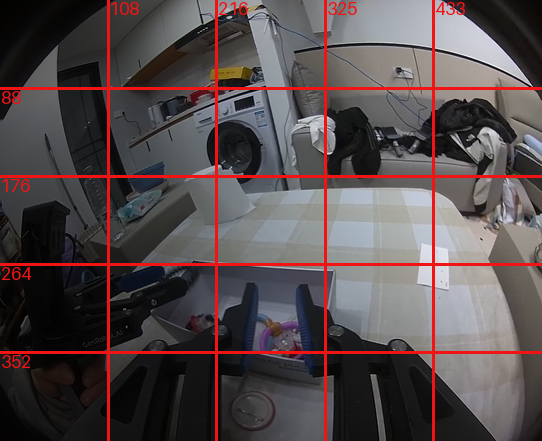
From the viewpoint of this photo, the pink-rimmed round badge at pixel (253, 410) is 0.14 m away.
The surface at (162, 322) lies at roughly 0.19 m from the camera.
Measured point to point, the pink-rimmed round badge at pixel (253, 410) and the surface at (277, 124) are 1.41 m apart.
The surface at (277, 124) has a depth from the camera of 1.24 m.
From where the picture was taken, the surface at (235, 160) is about 1.49 m away.
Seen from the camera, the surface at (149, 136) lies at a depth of 1.65 m.
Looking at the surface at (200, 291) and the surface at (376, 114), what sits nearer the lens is the surface at (200, 291).
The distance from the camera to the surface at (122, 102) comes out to 1.54 m.
